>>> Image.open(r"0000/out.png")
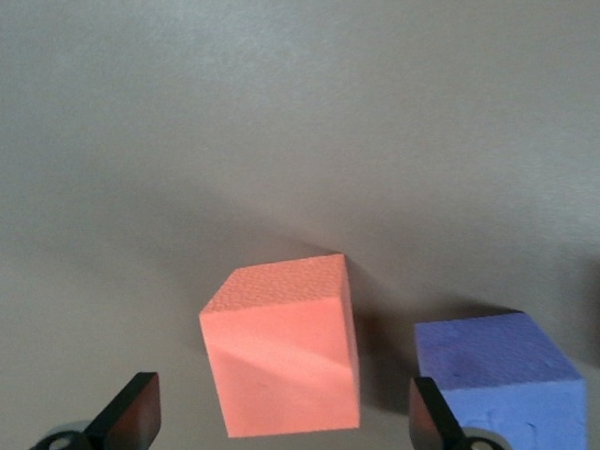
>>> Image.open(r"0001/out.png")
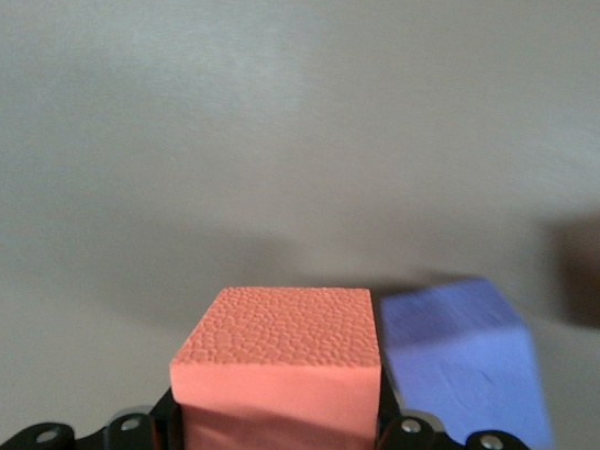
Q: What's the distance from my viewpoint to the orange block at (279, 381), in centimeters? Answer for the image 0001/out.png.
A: From the lens, the orange block at (279, 381) is about 11.6 cm away.
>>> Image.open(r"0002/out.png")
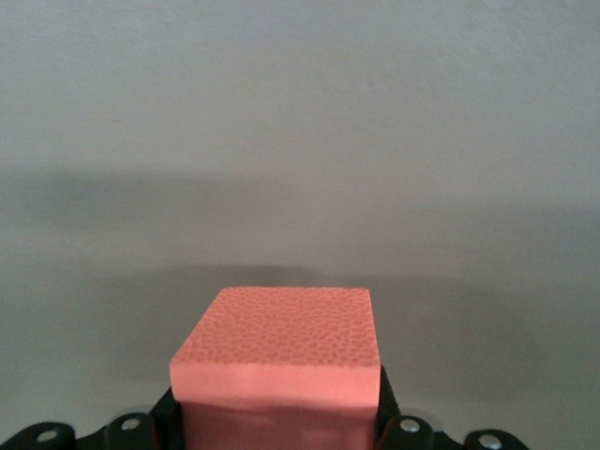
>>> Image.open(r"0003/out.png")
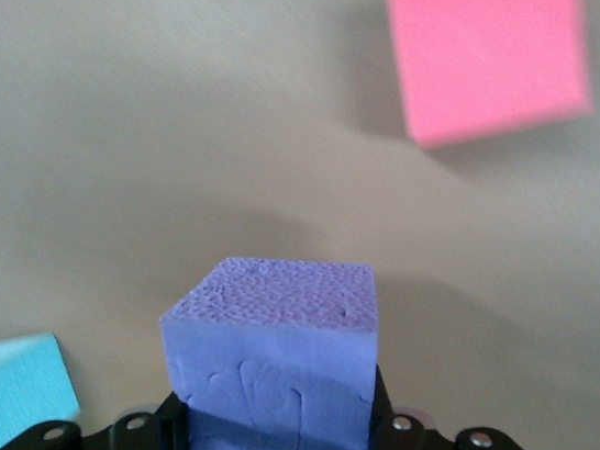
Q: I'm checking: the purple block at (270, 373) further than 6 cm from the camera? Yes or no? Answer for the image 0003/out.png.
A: yes
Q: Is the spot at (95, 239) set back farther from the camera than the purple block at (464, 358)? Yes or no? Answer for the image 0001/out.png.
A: yes
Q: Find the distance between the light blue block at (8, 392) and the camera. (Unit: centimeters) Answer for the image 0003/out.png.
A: The z-distance from the camera to the light blue block at (8, 392) is 25.4 cm.
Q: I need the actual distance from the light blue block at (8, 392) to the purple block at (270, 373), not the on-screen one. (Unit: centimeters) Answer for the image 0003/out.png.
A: The straight-line distance between the light blue block at (8, 392) and the purple block at (270, 373) is 22.8 cm.
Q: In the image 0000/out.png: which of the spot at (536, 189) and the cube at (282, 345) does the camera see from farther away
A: Between the spot at (536, 189) and the cube at (282, 345), the object deeper in the scene is the spot at (536, 189).
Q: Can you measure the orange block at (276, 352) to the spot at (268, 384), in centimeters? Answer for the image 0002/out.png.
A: The 3D distance between the orange block at (276, 352) and the spot at (268, 384) comes to 0.9 cm.
